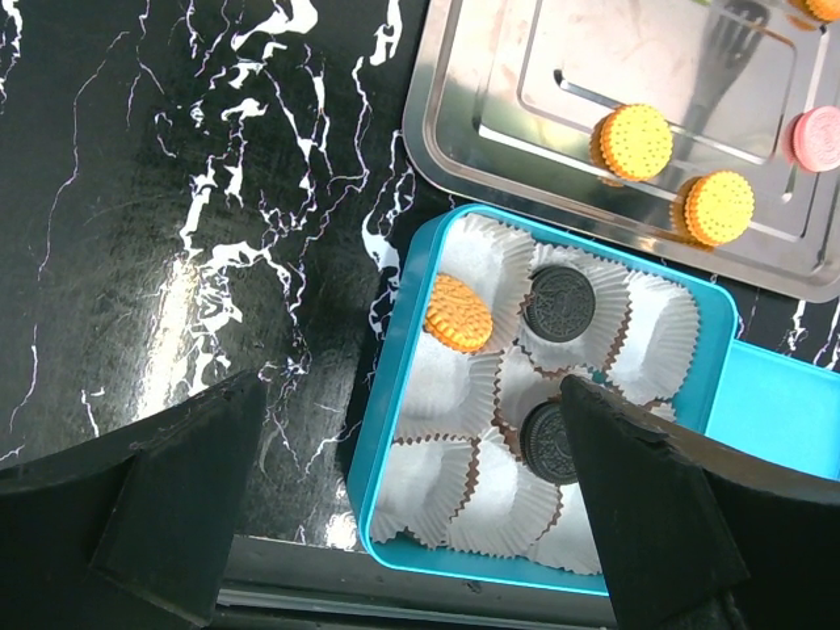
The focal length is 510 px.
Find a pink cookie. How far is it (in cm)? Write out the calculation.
Position in the image: (818, 127)
Edges: (816, 108), (816, 171)
Apparent size = 171 - 108 = 63 px
Actual size ≈ 4.6 cm
Distance = focal length · actual size / apparent size = 510 · 4.6 / 63 = 37.2 cm
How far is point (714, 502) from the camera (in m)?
0.075
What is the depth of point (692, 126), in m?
0.340
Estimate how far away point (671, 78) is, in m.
0.334
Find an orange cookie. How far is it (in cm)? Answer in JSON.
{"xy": [460, 320], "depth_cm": 27.4}
